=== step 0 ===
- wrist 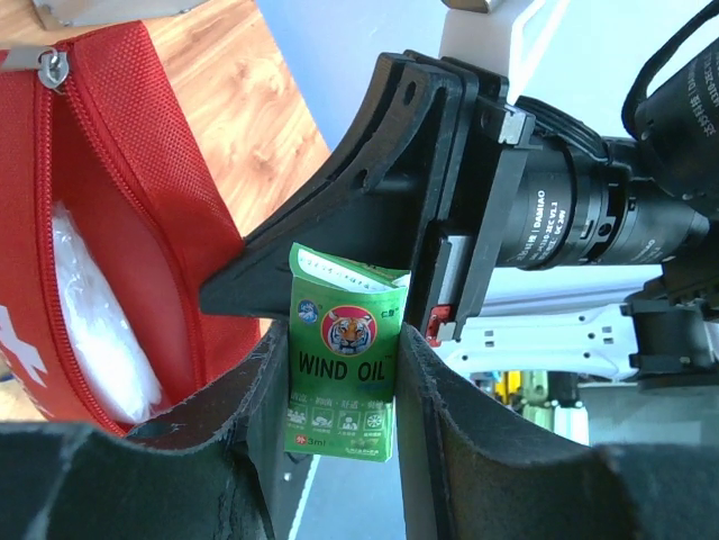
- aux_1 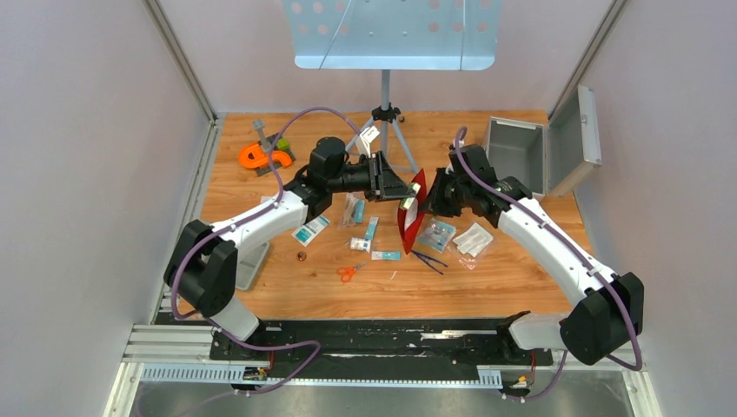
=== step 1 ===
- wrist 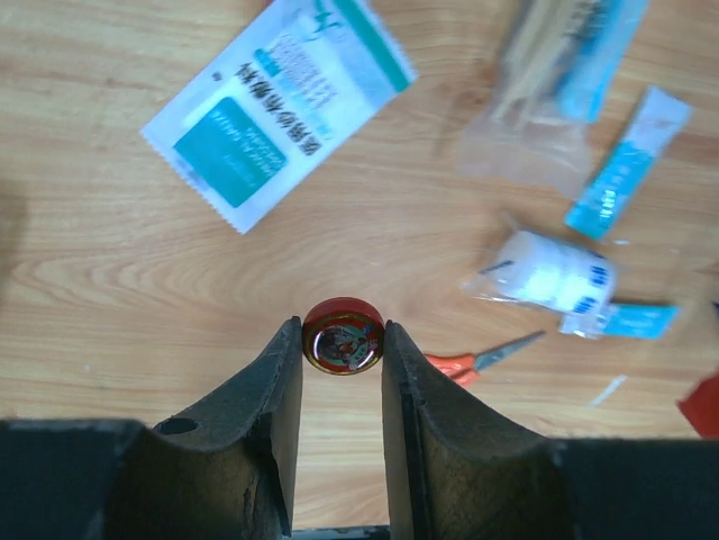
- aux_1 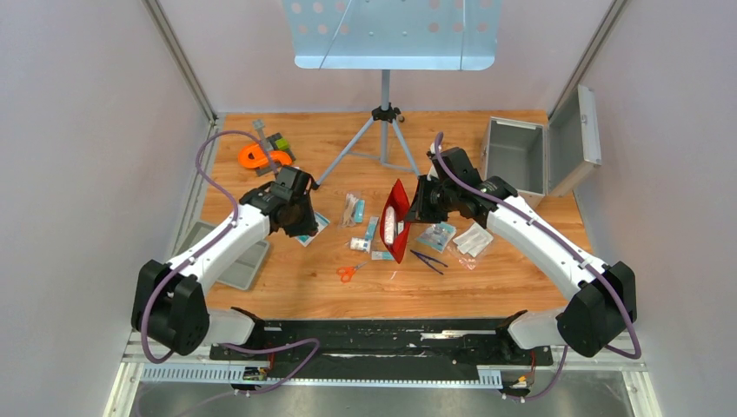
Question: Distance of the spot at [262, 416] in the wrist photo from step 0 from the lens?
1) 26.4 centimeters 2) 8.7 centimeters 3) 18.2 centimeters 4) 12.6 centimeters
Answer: 2

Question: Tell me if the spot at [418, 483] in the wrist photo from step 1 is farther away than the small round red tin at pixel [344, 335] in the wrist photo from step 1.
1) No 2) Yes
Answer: 1

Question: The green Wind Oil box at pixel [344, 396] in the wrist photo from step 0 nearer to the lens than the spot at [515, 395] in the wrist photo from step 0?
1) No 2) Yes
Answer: 2

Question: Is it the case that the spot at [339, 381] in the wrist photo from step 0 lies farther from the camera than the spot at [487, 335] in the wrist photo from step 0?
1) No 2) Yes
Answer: 1

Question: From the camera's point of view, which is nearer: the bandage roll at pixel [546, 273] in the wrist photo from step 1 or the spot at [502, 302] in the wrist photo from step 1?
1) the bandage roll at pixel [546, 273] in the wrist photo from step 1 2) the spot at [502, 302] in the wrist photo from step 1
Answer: 1

